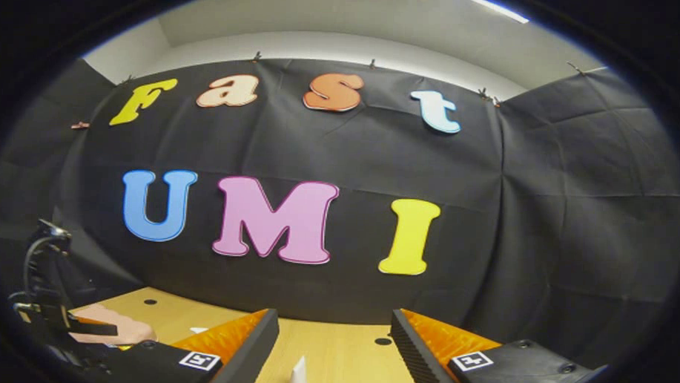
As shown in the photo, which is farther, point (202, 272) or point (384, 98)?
point (384, 98)

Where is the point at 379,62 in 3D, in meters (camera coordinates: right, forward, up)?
(0.209, 1.076, 0.794)

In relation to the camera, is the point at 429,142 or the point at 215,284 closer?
the point at 215,284

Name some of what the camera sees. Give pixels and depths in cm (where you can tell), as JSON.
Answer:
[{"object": "tube", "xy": [298, 377], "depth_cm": 32.4}, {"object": "suitcase", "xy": [139, 332]}]

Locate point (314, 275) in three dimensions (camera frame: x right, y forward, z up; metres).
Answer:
(-0.085, 0.715, -0.306)

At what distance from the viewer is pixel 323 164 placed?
76.3 centimetres

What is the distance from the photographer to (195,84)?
0.714m

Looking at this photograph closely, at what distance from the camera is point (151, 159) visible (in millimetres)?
644

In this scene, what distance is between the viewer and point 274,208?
2.358ft

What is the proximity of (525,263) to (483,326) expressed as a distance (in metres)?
0.343

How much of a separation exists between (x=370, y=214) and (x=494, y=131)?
76.3 cm

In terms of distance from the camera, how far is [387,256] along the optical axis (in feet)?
2.448

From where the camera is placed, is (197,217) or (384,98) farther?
(384,98)

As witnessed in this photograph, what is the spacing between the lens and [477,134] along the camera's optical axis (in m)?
0.873

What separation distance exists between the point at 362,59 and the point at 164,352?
4.399 feet

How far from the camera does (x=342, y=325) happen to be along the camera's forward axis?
738 millimetres

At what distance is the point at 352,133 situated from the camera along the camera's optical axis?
79.5 cm

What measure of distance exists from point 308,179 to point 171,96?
2.303 ft
